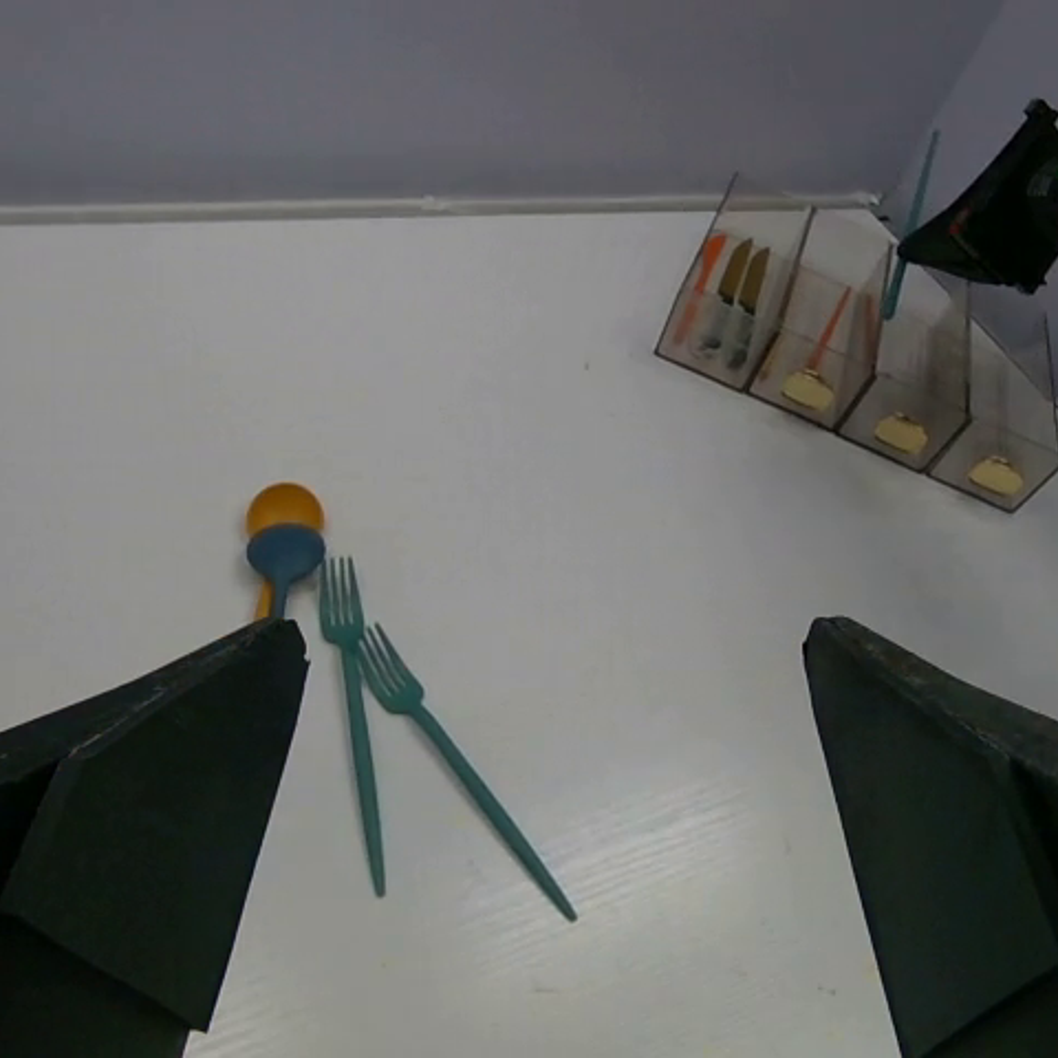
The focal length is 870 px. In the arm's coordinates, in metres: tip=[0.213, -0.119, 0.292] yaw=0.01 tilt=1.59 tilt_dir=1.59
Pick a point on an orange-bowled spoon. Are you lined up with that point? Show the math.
Orange-bowled spoon: pixel (283, 519)
Going straight down, the gripper lands at: (397, 1002)
Error right in the picture ≈ -0.097 m
Error up in the picture ≈ 0.234 m
Picture right, in the arm's axes = (cos(yaw), sin(yaw)) = (cos(0.01), sin(0.01)) = (1.000, 0.010)
Picture up, in the arm's axes = (-sin(yaw), cos(yaw)) = (-0.010, 1.000)
Move = error right × picture right + error up × picture up = -0.097 × (1.000, 0.010) + 0.234 × (-0.010, 1.000) = (-0.099, 0.233) m
Target = tip + move = (0.213, -0.119) + (-0.099, 0.233) = (0.114, 0.114) m
Length of the move = √((-0.099)² + 0.233²) = 0.253 m
Lined up (within 0.02 m)? 0.253 ≥ 0.02, so no
